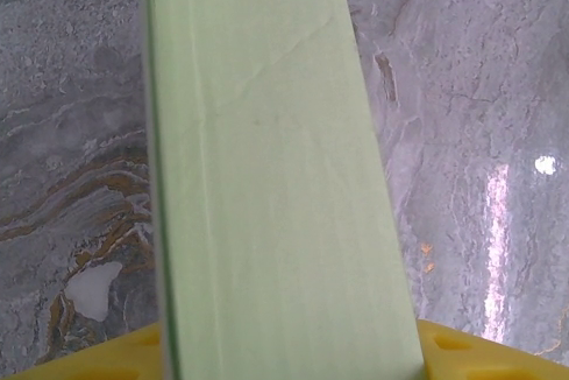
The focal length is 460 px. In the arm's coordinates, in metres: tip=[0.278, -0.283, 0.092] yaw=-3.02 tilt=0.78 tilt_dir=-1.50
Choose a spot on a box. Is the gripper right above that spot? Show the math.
Box: at (267, 185)
Going straight down, the gripper lands at: (301, 346)
Offset right in the picture ≈ -0.006 m
Offset up in the picture ≈ 0.025 m
Picture right, in the arm's axes = (cos(yaw), sin(yaw)) = (cos(-3.02), sin(-3.02)) = (-0.993, -0.121)
Picture up, in the arm's axes = (-sin(yaw), cos(yaw)) = (0.121, -0.993)
Move = offset right × picture right + offset up × picture up = -0.006 × (-0.993, -0.121) + 0.025 × (0.121, -0.993) = (0.009, -0.024) m
Target = tip + move = (0.278, -0.283) + (0.009, -0.024) = (0.287, -0.307) m
Distance to move = √(0.009² + (-0.024)²) = 0.026 m
Lined up (within 0.02 m)? 0.026 ≥ 0.02, so no
